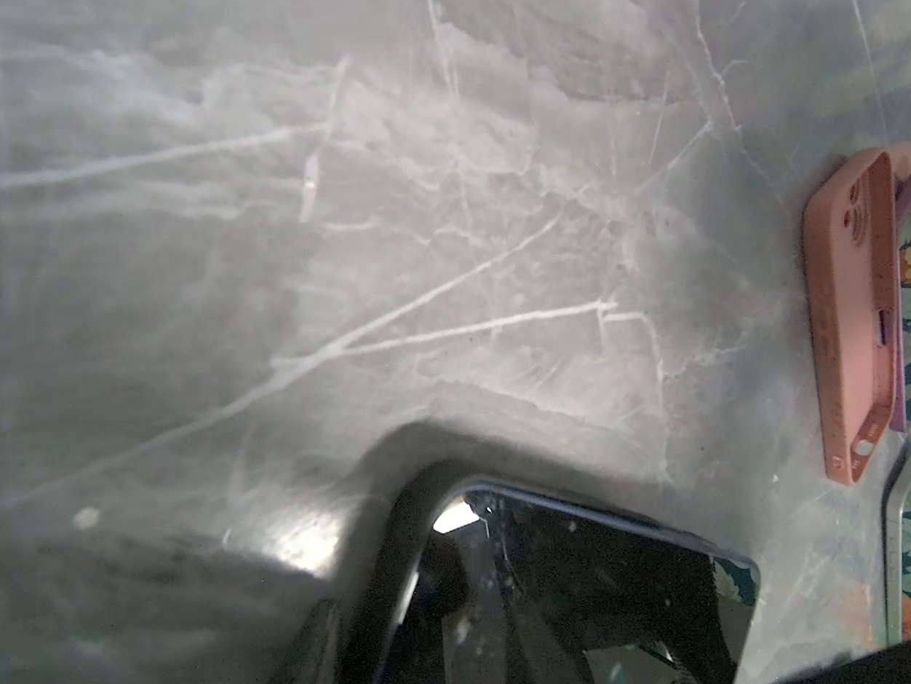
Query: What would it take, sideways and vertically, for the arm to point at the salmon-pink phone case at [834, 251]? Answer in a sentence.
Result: Move the gripper 7.1 inches right and 1.1 inches up.
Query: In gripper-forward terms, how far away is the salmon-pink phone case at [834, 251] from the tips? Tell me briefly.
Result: About 5.7 inches.
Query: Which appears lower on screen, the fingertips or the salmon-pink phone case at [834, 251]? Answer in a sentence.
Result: The fingertips are lower in the image.
